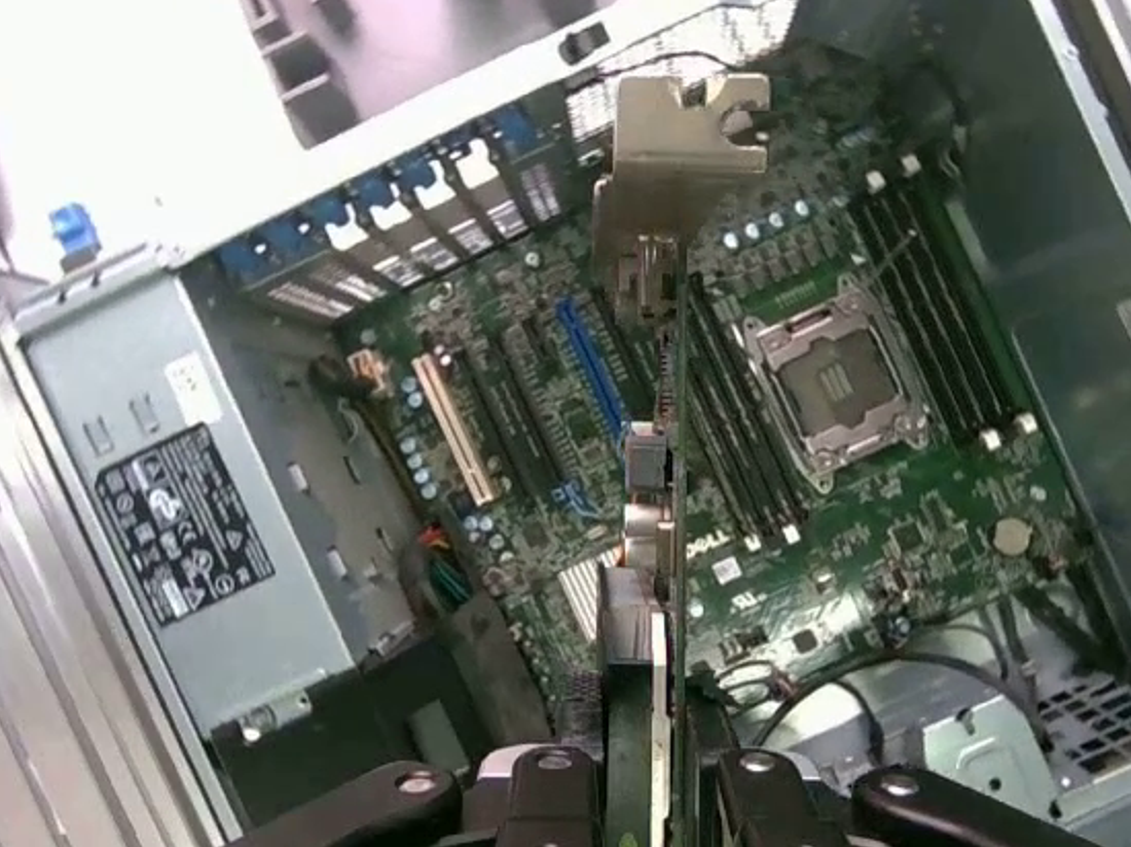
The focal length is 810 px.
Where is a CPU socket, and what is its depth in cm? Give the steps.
Location: (835, 373)
Edges: (805, 311), (870, 453)
Size in the image = sqrt((870 - 805)^2 + (453 - 311)^2) = 156 px
True size: about 8.4 cm
Distance = focal length * true size / size in the image = 810 * 8.4 / 156 = 43.6 cm
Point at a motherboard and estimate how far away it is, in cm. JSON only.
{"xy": [877, 496], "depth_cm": 43.7}
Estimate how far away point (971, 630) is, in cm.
43.9
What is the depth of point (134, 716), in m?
0.48
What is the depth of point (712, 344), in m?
0.44
